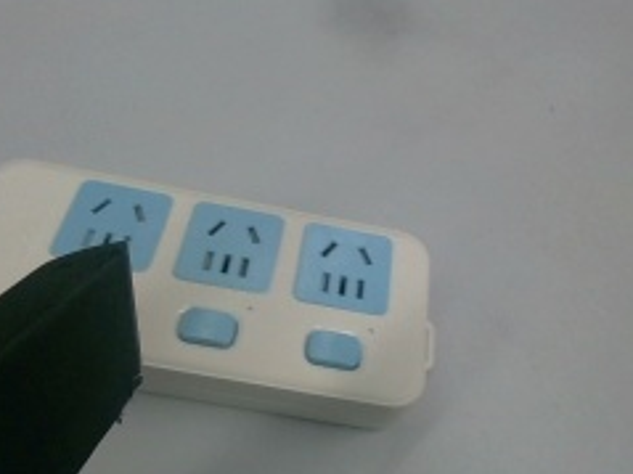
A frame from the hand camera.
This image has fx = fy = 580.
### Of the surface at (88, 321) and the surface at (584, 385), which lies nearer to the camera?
The surface at (88, 321)

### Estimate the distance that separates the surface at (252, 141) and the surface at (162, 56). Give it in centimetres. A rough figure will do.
About 7cm

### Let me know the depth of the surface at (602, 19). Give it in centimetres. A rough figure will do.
About 38cm

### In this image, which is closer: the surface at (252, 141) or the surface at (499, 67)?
The surface at (252, 141)

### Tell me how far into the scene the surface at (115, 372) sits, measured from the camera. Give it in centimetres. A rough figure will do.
About 8cm

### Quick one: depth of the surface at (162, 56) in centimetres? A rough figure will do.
About 30cm

